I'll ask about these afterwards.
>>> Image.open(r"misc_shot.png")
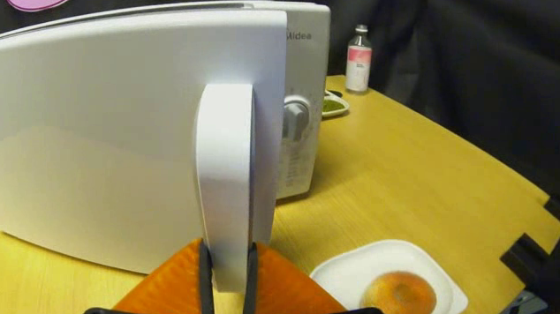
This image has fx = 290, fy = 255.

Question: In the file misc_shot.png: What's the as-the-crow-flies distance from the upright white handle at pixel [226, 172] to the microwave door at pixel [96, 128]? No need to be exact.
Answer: A string stretched from the upright white handle at pixel [226, 172] to the microwave door at pixel [96, 128] would measure 8 centimeters.

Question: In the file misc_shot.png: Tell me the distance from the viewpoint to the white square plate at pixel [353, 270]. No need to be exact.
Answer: The range from the camera to the white square plate at pixel [353, 270] is 26 centimeters.

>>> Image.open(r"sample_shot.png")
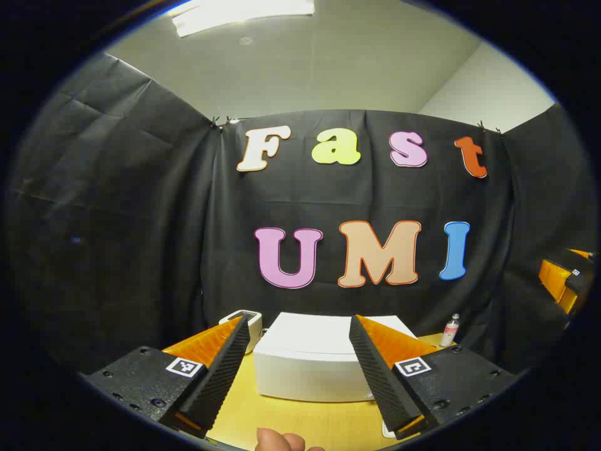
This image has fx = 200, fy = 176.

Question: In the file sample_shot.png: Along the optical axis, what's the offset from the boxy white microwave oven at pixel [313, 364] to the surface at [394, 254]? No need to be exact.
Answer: How much farther the surface at [394, 254] is than the boxy white microwave oven at pixel [313, 364] from the camera: 41 centimeters.

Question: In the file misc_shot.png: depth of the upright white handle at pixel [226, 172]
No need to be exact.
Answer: The z-distance from the camera to the upright white handle at pixel [226, 172] is 10 centimeters.

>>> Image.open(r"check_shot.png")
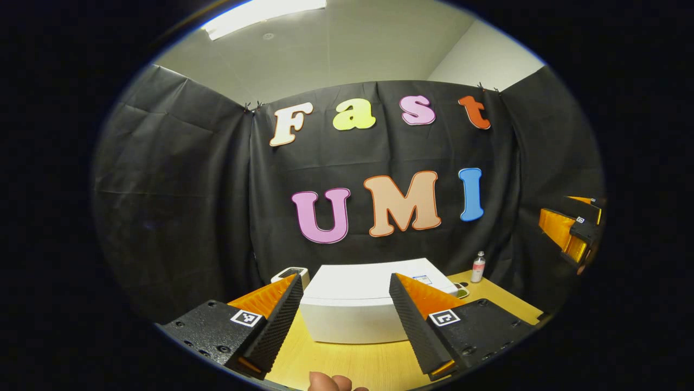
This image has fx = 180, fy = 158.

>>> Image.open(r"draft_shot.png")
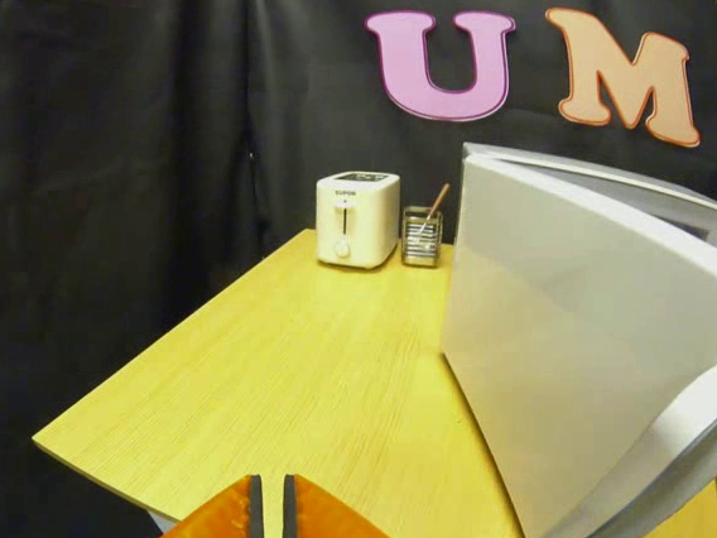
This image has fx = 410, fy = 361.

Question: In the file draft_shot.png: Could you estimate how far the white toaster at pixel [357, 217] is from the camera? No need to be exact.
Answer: Looking through the camera, the white toaster at pixel [357, 217] is about 64 centimeters away.

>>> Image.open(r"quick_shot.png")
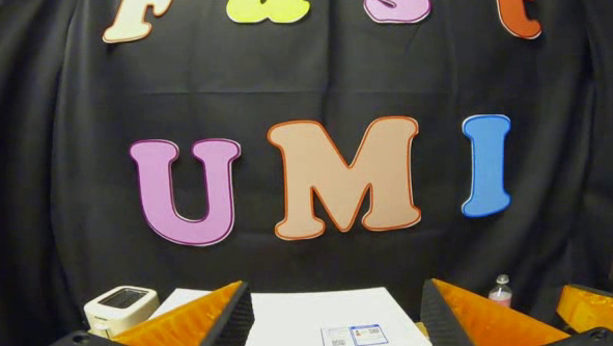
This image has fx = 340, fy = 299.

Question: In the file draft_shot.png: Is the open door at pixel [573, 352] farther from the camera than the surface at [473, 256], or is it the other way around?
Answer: Measured from the camera, the farther of the open door at pixel [573, 352] and the surface at [473, 256] is the surface at [473, 256].

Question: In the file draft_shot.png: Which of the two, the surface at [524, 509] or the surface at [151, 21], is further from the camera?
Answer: Of the surface at [524, 509] and the surface at [151, 21], the one farther from the camera is the surface at [151, 21].

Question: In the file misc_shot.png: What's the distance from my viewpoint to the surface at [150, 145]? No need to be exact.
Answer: The range from the camera to the surface at [150, 145] is 12 centimeters.

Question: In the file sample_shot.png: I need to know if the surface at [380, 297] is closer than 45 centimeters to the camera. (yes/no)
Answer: no

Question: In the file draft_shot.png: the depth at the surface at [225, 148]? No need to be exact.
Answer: The photo places the surface at [225, 148] at a depth of 81 centimeters.

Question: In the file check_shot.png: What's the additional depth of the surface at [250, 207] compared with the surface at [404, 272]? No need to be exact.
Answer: How much farther the surface at [250, 207] is than the surface at [404, 272] from the camera: 40 centimeters.

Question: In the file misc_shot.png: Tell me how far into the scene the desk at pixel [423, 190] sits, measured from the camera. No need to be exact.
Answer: The estimated depth of the desk at pixel [423, 190] from the camera is 37 centimeters.

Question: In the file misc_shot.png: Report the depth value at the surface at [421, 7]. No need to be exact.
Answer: From where the picture was taken, the surface at [421, 7] is about 69 centimeters away.

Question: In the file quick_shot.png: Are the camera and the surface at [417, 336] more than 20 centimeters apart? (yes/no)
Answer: yes

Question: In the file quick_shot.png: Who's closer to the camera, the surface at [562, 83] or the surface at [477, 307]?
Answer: Of the surface at [562, 83] and the surface at [477, 307], the one in front from the camera's view is the surface at [477, 307].

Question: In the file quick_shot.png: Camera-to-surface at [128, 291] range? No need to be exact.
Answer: From the look of it, the surface at [128, 291] is 67 centimeters from the camera.

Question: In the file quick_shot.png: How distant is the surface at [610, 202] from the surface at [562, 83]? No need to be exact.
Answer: The distance from the surface at [562, 83] to the surface at [610, 202] is 41 centimeters.

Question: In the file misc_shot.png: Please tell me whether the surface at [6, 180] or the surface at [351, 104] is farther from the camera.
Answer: Of the surface at [6, 180] and the surface at [351, 104], the more remote from the camera is the surface at [351, 104].

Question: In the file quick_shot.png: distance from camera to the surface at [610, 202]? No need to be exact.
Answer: The camera is separated from the surface at [610, 202] by 63 centimeters.

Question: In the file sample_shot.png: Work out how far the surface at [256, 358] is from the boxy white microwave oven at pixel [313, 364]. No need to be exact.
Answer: A straight line from the surface at [256, 358] to the boxy white microwave oven at pixel [313, 364] would be 12 centimeters long.

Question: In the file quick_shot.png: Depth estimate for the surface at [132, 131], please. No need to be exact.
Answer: The camera sees the surface at [132, 131] at a depth of 76 centimeters.

